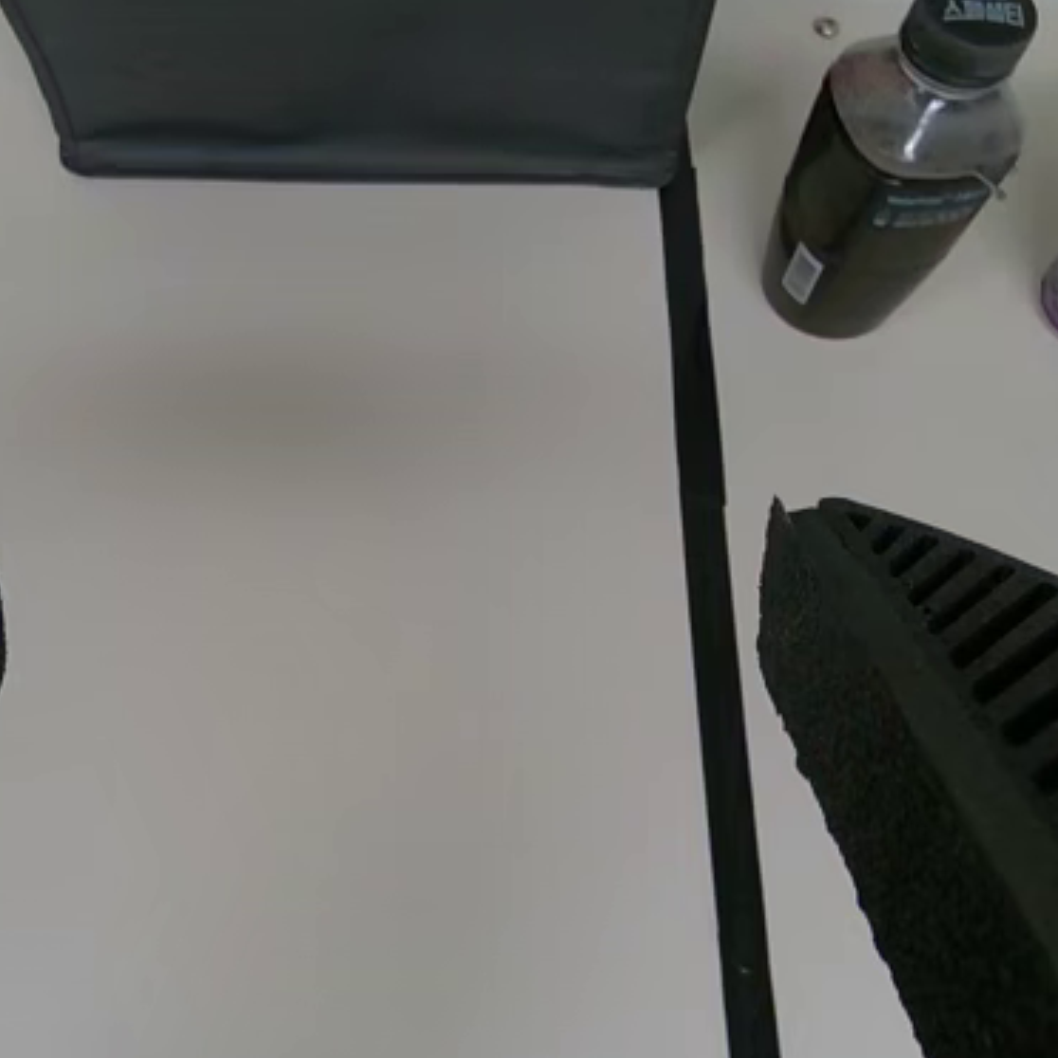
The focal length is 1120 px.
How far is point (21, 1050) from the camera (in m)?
0.383
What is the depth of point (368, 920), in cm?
40.2
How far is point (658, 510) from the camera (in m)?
0.472
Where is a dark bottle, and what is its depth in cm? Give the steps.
Pixel: (908, 143)
Opposite edges: (820, 91), (977, 209)
Span in the image = sqrt((977 - 820)^2 + (209 - 91)^2) = 196 px
Real span ≈ 7.3 cm
Depth = focal length * real span / span in the image = 1120 * 7.3 / 196 = 41.7 cm
